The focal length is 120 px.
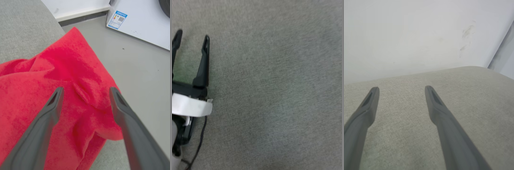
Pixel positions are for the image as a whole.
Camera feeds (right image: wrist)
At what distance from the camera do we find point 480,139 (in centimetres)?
17.8

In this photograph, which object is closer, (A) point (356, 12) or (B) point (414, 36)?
(A) point (356, 12)

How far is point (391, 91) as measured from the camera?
227mm

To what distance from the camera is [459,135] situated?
0.215 ft

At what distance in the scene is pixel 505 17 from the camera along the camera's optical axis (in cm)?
81.1

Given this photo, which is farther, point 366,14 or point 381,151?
point 366,14

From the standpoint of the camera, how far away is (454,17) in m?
0.54

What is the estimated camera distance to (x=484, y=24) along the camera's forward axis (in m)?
0.70

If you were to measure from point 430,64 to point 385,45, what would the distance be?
0.27m

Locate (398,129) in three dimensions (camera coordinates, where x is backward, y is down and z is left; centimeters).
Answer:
(-15.3, 6.0, 4.1)

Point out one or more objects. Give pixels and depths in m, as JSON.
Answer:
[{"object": "white wall", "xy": [375, 35], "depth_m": 0.344}]

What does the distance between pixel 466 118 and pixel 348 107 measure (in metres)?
0.19

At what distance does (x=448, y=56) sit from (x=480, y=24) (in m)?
0.25

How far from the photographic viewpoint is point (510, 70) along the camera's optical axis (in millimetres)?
1039

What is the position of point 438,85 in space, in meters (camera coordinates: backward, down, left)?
(-0.291, 0.002, -0.021)

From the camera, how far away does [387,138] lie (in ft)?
0.46

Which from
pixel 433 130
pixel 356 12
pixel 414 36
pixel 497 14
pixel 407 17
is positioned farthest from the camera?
pixel 497 14

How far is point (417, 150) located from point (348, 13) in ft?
1.18
